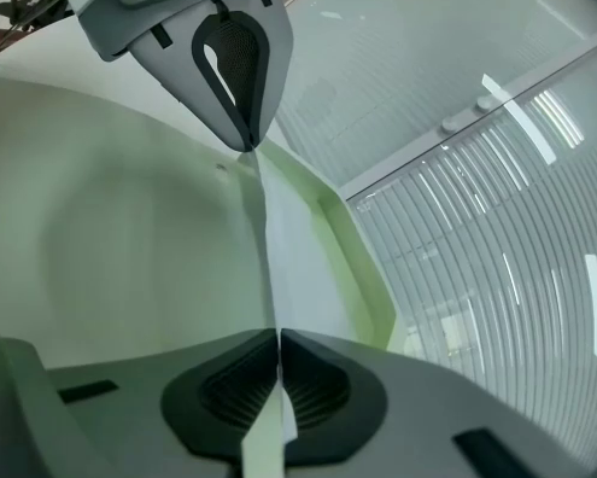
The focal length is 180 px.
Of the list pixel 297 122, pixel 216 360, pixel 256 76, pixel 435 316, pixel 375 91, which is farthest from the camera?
pixel 297 122

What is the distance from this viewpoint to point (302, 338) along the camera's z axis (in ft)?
0.307

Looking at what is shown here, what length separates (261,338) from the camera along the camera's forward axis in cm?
9.3

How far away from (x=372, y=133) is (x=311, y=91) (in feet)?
0.859

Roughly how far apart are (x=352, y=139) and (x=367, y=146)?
0.142 ft

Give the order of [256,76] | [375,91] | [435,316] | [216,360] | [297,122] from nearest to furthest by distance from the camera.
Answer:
[216,360] → [256,76] → [435,316] → [375,91] → [297,122]

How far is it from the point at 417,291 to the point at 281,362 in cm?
32.4

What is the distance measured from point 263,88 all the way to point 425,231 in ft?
1.156

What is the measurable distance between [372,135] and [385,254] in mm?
268

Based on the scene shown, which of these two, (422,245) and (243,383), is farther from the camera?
(422,245)

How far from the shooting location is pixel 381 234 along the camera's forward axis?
0.364 m

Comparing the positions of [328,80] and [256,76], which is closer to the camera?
[256,76]

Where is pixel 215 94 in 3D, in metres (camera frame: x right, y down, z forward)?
(-0.048, -0.088, 0.086)

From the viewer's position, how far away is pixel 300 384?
8.2 cm

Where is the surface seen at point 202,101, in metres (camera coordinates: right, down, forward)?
(-0.056, -0.082, 0.085)

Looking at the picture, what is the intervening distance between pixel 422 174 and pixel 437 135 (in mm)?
84

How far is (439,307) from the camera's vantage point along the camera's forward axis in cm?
28.8

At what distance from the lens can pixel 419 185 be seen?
325 mm

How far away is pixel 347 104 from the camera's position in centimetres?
41.3

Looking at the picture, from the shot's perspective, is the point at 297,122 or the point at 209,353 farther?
the point at 297,122

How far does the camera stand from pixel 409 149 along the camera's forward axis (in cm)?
32.0

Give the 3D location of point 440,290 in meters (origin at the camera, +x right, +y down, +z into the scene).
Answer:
(0.266, 0.093, 0.291)

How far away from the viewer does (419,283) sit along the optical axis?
316 millimetres
